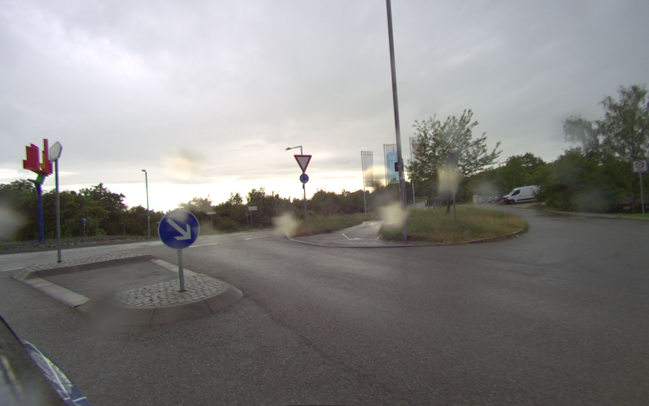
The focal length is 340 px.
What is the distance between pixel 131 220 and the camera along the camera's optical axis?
5173 cm

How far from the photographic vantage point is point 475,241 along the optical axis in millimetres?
10071

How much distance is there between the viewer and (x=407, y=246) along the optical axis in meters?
10.3

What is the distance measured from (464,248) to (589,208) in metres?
29.7

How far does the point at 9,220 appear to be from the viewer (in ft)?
146

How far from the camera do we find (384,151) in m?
35.4

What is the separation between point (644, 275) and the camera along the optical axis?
580 centimetres

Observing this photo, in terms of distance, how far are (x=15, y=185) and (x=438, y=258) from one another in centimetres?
7523

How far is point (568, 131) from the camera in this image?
38299mm

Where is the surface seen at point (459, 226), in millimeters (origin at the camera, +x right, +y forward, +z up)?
(4551, 10994, -783)

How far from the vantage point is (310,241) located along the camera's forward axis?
11953 millimetres

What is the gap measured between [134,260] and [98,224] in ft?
140

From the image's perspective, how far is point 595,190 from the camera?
30.7 meters

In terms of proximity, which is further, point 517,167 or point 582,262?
point 517,167

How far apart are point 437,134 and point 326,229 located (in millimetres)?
13455

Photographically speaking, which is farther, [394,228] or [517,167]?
[517,167]

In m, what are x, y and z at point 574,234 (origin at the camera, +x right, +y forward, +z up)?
(8.89, 11.76, -1.09)

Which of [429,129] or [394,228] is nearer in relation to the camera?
[394,228]

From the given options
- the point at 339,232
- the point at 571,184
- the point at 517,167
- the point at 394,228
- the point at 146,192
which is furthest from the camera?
the point at 517,167

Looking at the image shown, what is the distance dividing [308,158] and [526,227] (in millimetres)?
8915

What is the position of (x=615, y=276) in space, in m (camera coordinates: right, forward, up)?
(4.92, 5.60, -1.21)

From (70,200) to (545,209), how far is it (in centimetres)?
5752

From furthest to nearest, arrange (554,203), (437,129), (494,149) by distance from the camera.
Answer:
(554,203)
(437,129)
(494,149)
